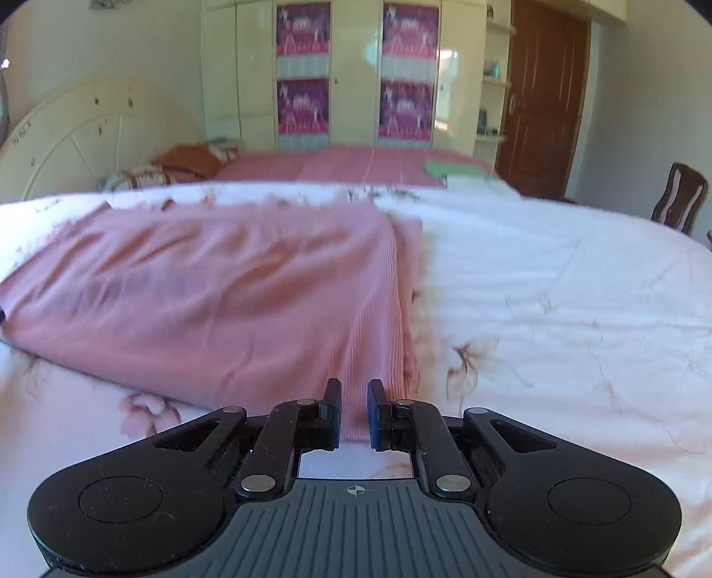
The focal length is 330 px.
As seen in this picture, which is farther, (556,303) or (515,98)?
(515,98)

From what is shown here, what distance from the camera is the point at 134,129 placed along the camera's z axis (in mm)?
1307

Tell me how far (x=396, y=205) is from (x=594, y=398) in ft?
0.967

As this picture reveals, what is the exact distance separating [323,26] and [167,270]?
2.387 meters

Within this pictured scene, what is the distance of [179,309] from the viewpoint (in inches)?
8.45

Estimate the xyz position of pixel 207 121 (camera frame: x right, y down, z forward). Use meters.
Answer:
(-1.168, -1.460, 2.106)

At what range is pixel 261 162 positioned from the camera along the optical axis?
1.684 metres

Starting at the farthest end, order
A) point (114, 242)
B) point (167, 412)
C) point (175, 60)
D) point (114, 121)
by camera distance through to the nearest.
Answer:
point (175, 60), point (114, 121), point (114, 242), point (167, 412)

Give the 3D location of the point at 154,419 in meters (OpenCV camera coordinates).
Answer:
(-0.110, 0.061, 0.149)

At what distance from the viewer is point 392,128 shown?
2146 millimetres

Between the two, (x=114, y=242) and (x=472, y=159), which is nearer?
(x=114, y=242)

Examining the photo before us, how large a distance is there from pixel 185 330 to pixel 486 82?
2843 mm

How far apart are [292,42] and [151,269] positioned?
2.385 meters

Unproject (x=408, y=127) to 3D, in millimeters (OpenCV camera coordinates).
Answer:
(371, -1310, 2137)

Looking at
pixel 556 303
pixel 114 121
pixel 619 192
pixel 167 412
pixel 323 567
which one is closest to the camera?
pixel 323 567

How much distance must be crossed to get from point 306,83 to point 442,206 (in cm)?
221.4

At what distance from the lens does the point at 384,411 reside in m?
0.096

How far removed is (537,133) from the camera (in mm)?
2389

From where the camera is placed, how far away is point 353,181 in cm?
122.8

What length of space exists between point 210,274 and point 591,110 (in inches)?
136.66

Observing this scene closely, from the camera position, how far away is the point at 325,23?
165.6 centimetres

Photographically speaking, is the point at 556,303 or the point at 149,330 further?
the point at 556,303

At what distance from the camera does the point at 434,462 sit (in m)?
0.064
